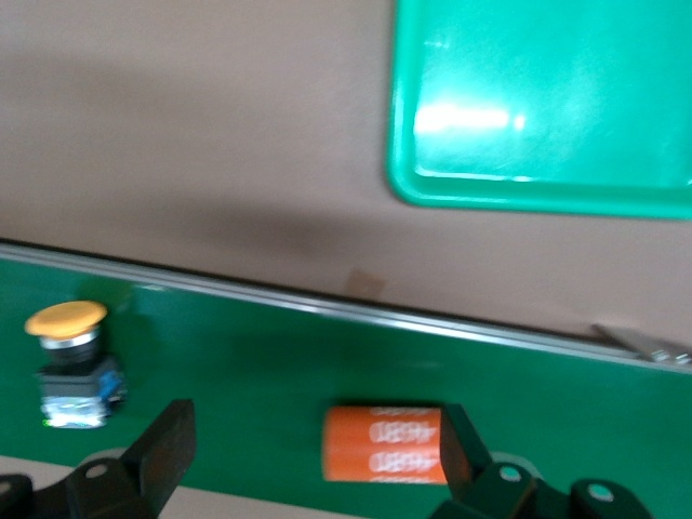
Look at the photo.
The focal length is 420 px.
Give me the depth of the yellow button at 70,363. (in cm) Round it.
Answer:
Looks like 26 centimetres.
What's the depth of the point at 267,151 in this frame in cm? Round it.
Answer:
32 centimetres or so.
Give me the depth of the point at 261,453. (in cm) Round it.
Answer:
Its depth is about 29 centimetres.
